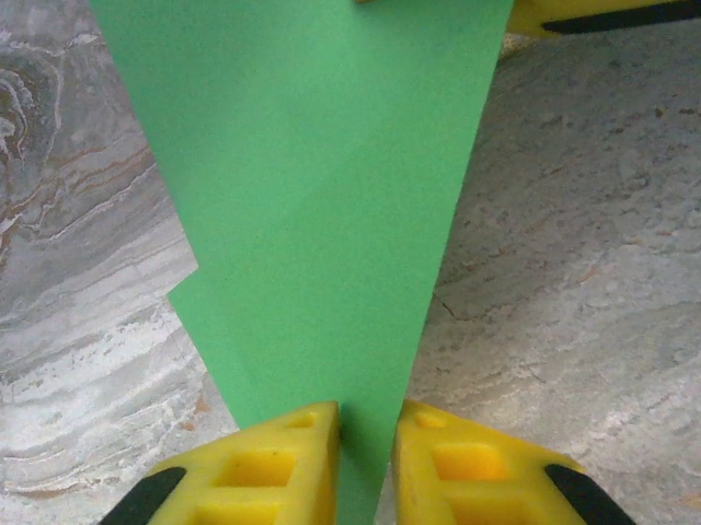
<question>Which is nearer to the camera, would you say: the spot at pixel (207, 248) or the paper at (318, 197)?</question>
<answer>paper at (318, 197)</answer>
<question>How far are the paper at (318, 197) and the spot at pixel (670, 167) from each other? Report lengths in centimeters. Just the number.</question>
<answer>8.2</answer>
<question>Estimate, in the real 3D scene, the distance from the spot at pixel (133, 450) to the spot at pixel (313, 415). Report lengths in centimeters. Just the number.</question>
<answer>7.9</answer>
